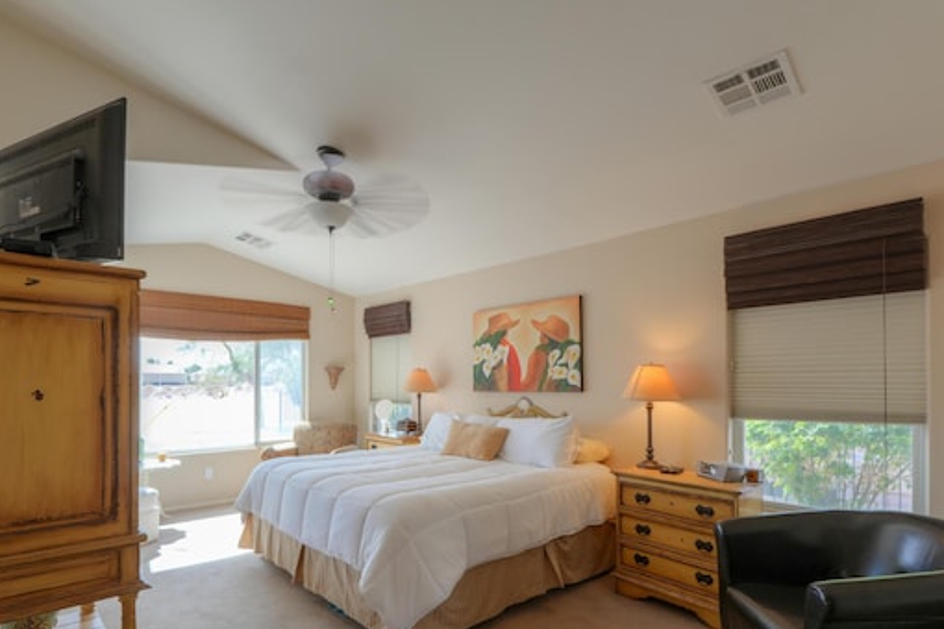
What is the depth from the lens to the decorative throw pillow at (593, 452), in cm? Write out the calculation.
Edge pixels: (575, 450), (611, 450)
True size across the view ≈ 26.4 cm
Apparent size = 611 - 575 = 36 px
Focal length ≈ 490 px
Depth = focal length * true size / apparent size = 490 * 26.4 / 36 = 359.3 cm
